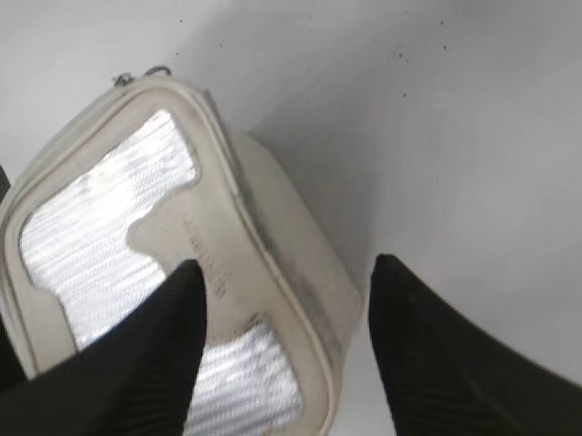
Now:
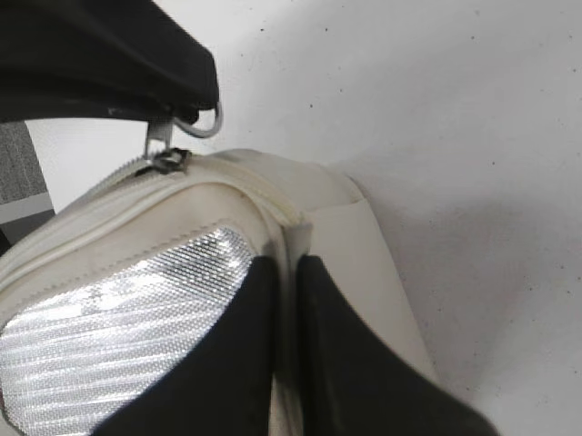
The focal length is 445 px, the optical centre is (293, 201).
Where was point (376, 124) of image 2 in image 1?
[270, 92]
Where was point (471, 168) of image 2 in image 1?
[333, 105]
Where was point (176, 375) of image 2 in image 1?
on the gripper
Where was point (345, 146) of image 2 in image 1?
[253, 111]
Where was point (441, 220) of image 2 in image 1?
[323, 141]
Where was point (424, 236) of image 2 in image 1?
[315, 155]
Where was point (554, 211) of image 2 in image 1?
[385, 118]
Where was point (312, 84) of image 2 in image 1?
[224, 76]
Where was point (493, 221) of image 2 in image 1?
[353, 133]
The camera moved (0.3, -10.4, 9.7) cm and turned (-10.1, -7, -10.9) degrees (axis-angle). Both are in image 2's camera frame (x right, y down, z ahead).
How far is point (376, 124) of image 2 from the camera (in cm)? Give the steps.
Match in image 1: (270, 92)
Lens distortion: small
With the camera's turn undone = (270, 92) rotated by (10.1, 7, 10.9) degrees = (355, 7)
Disparity in y = 7 − 124 = -117 px
Pixels from centre = 7 − 201 = -194 px
Depth = (focal length × move down − pixels from centre × move ahead) / disparity = (445 × (-10.4) − (-194) × 9.7) / (-117) = (-4628 − (-1881.8)) / (-117) = -2746.2 / (-117) = 23.5 cm
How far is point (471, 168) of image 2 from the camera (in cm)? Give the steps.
Match in image 1: (333, 105)
Lens distortion: small
With the camera's turn undone = (333, 105) rotated by (10.1, 7, 10.9) degrees = (419, 32)
Disparity in y = 32 − 168 = -136 px
Pixels from centre = 32 − 201 = -169 px
Depth = (focal length × move down − pixels from centre × move ahead) / disparity = (445 × (-10.4) − (-169) × 9.7) / (-136) = (-4628 − (-1639.3)) / (-136) = -2988.7 / (-136) = 22.0 cm
